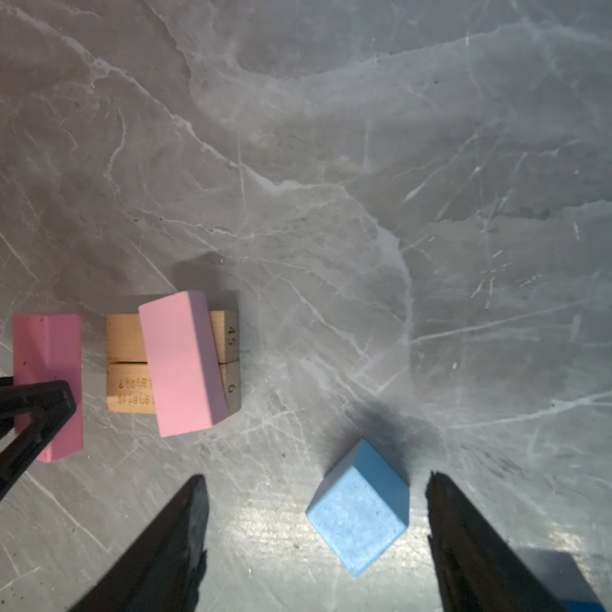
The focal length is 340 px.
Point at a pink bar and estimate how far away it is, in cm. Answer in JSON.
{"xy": [178, 336], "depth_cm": 16.1}
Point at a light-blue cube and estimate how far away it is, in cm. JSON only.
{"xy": [361, 500], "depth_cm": 13.4}
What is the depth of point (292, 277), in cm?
17.7
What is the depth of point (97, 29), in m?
0.220
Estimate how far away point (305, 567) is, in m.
0.170
